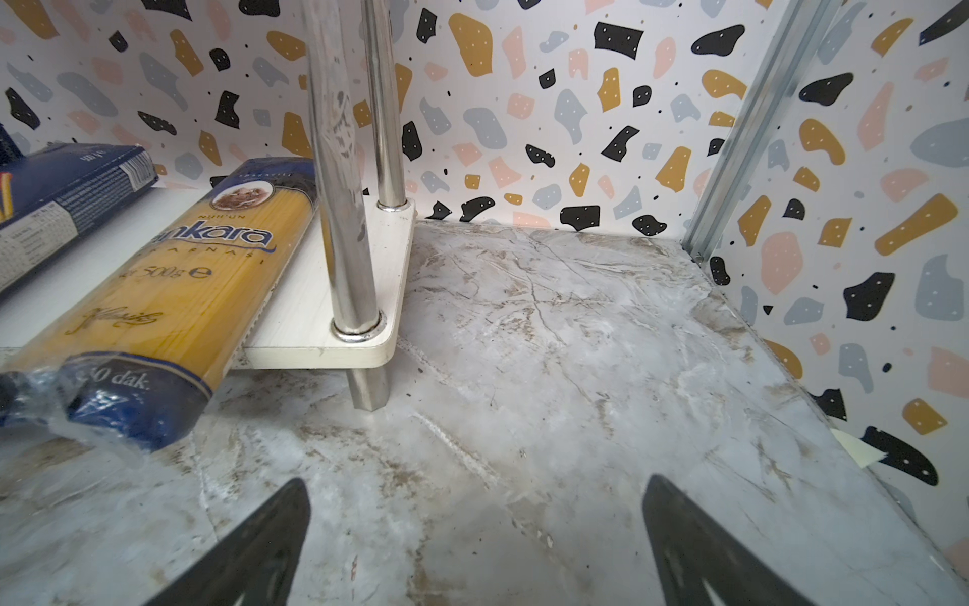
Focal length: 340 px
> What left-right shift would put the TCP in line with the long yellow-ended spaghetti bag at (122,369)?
The lateral shift required before the jaws line up with the long yellow-ended spaghetti bag is 13.6 centimeters to the left.
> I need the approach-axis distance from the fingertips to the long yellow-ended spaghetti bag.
Projected onto the approach axis, the distance from the fingertips to the long yellow-ended spaghetti bag comes to 4.1 centimeters.
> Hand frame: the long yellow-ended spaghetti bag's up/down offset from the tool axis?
Viewed through the wrist-mounted camera, the long yellow-ended spaghetti bag is displaced vertically from the gripper's boresight by 0.8 centimeters up.
